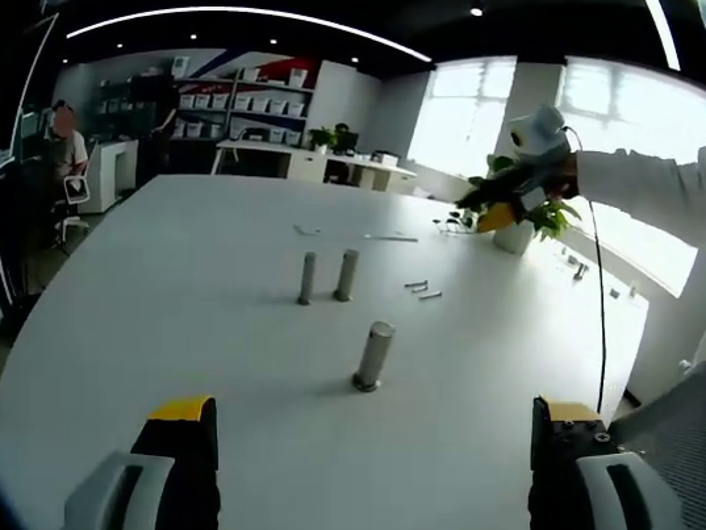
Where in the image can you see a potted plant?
(518, 229)

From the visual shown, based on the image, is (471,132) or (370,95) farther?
(370,95)

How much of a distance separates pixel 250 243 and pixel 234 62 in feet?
18.92

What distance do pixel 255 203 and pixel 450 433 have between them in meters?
0.67

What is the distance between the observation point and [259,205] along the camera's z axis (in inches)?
26.29

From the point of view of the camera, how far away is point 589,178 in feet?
0.81

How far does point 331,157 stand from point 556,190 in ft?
10.16

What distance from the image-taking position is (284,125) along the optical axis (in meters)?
4.84

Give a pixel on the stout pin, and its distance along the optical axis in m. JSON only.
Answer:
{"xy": [374, 358], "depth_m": 0.218}

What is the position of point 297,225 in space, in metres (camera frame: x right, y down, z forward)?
(-0.117, -0.084, 0.579)

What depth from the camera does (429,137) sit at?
3.92 metres

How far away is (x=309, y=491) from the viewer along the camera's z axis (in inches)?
5.34

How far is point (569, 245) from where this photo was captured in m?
1.93

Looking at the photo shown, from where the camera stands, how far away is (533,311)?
0.46m

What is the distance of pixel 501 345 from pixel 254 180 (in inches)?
36.40

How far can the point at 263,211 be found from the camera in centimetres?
62.8

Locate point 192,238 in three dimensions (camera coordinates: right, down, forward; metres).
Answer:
(-0.278, -0.048, 0.424)

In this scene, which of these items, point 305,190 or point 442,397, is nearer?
point 442,397

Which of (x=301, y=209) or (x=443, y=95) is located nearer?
(x=301, y=209)
